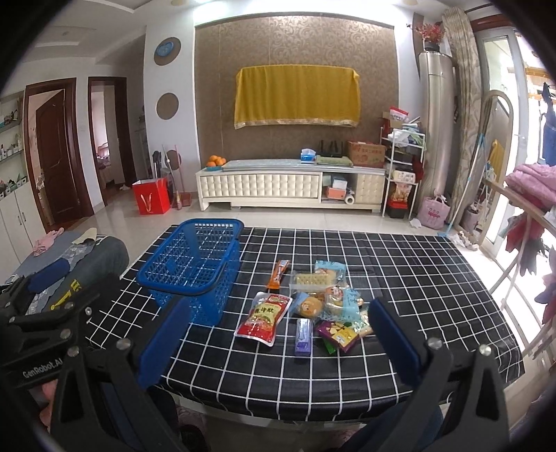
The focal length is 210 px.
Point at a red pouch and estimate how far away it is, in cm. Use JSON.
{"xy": [263, 318], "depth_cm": 39.7}
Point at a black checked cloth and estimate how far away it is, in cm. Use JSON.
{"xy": [410, 277], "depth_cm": 50.0}
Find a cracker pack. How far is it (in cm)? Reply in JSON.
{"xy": [310, 279], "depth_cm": 46.7}
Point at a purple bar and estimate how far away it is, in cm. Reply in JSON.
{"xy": [303, 337], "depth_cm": 35.7}
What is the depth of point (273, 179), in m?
1.780
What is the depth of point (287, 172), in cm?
173.2
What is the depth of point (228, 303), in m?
0.456
